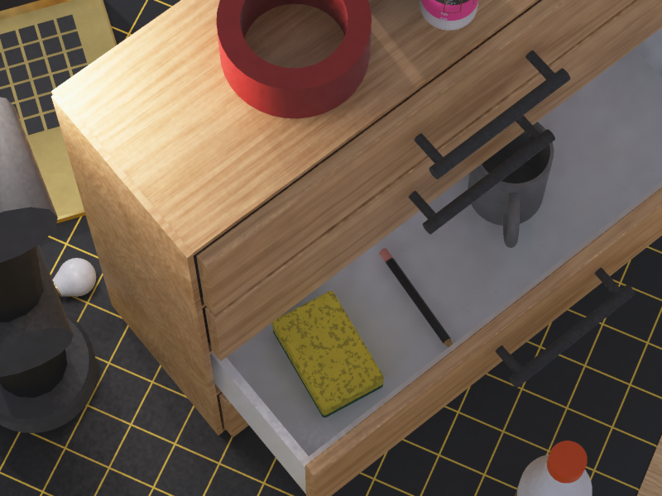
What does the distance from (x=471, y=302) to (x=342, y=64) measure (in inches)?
15.60

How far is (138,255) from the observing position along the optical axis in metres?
1.605

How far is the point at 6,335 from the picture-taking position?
1648 millimetres

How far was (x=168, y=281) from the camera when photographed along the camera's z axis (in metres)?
1.568

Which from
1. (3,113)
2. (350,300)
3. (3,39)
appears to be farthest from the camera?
(3,39)

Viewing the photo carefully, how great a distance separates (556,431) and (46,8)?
0.638 metres

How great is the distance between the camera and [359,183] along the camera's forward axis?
1.533 m

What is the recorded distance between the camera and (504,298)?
70.20 inches

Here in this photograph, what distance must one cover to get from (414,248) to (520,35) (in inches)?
12.95

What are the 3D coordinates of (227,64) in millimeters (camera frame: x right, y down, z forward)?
(-73, -130, 1459)

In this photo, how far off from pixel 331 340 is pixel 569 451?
239mm

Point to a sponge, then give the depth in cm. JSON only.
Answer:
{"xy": [328, 354], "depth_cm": 173.9}

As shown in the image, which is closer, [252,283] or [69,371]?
[252,283]

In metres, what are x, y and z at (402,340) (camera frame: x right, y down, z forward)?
(0.061, 0.079, 1.769)

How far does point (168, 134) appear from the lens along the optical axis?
1478mm

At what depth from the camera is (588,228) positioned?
180.7 centimetres

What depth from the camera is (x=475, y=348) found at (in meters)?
1.661

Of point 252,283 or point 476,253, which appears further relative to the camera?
point 476,253
